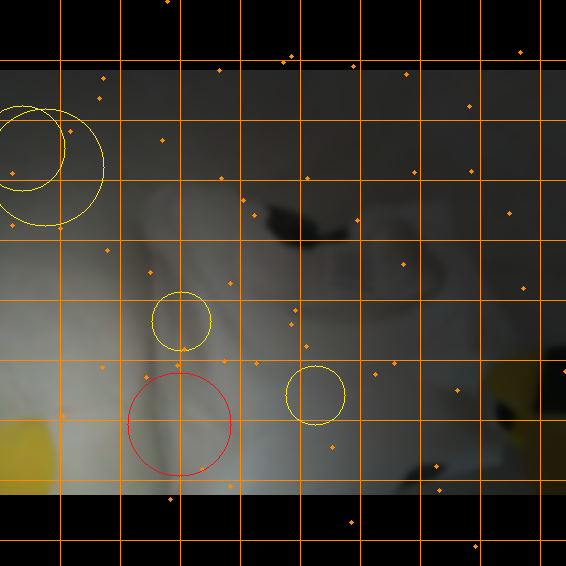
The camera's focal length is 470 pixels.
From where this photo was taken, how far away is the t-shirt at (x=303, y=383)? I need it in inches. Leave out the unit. 8.4
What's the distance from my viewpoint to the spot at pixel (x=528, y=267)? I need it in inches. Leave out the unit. 16.4
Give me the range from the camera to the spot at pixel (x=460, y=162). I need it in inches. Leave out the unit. 16.0
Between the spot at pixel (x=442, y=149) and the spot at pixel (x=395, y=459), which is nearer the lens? spot at pixel (x=395, y=459)
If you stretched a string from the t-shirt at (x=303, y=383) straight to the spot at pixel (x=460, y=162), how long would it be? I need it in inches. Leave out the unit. 11.2
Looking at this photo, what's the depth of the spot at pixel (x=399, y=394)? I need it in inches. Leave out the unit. 9.9
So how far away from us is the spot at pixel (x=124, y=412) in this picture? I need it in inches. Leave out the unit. 9.0
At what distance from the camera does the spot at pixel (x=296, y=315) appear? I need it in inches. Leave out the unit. 8.9
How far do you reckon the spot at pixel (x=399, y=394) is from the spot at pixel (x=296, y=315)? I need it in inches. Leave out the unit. 3.0
